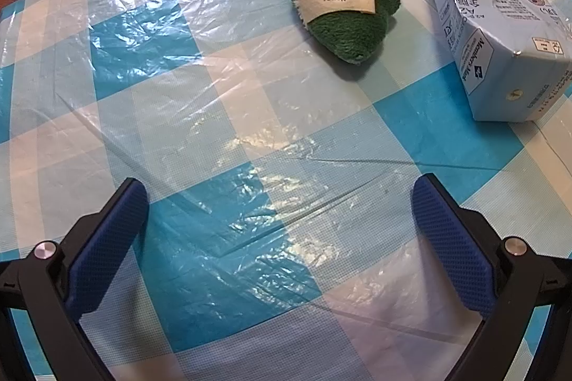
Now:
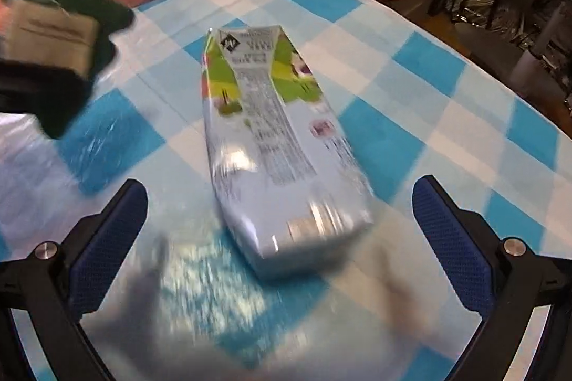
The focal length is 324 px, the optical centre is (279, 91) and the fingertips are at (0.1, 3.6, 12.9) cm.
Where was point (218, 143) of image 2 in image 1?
out of view
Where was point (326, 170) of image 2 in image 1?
[546, 22]
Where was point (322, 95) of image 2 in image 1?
out of view
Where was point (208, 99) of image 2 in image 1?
out of view
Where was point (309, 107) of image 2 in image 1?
out of view
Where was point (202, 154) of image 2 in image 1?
[424, 8]
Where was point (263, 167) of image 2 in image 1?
[497, 7]
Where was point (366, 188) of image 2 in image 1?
out of view
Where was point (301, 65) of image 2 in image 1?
out of view
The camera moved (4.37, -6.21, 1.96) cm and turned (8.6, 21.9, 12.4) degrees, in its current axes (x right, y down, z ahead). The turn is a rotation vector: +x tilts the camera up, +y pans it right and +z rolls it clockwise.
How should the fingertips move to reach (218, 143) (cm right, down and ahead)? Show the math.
Match in image 1: out of view, so can't triangulate
Estimated depth ≈ 13.3 cm
Right of the camera = (x − centre x) × depth / focal length = (218 − 279) × 13.3 / 324 = -2.5 cm
Down from the camera = (y − centre y) × depth / focal length = (143 − 91) × 13.3 / 324 = 2.1 cm
From the fingertips = (right, down, depth) − fingertips = (-2.5, 2.1, 13.3) − (0.1, 3.6, 12.9) = (-2.6, -1.5, 0.4) cm
If I closed now, would that point be between the fingertips? maybe
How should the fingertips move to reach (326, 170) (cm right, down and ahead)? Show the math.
Match in image 1: (546, 22)
Lens distortion: too large to triangulate
Estimated depth ≈ 12.3 cm
Right of the camera ≈ 1.9 cm
Down from the camera ≈ 3.1 cm
From the fingertips = (right, down, depth) − fingertips = (1.9, 3.1, 12.3) − (0.1, 3.6, 12.9) = (1.8, -0.5, -0.6) cm
If I closed now, would that point be between the fingertips? yes
